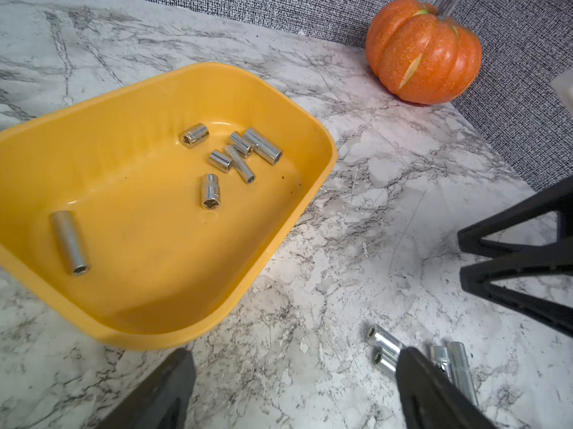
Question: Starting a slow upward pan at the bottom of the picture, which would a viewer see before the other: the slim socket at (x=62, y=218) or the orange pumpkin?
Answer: the slim socket

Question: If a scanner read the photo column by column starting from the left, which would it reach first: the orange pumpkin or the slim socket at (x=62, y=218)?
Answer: the slim socket

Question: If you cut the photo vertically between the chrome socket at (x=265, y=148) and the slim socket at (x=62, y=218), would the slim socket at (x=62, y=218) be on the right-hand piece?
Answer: no

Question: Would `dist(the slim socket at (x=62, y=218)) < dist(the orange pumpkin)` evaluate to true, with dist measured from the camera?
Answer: yes

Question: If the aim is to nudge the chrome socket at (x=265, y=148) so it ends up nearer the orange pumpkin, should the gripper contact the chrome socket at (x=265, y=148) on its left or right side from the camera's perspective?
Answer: left

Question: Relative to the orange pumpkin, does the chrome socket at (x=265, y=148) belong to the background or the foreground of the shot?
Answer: the foreground

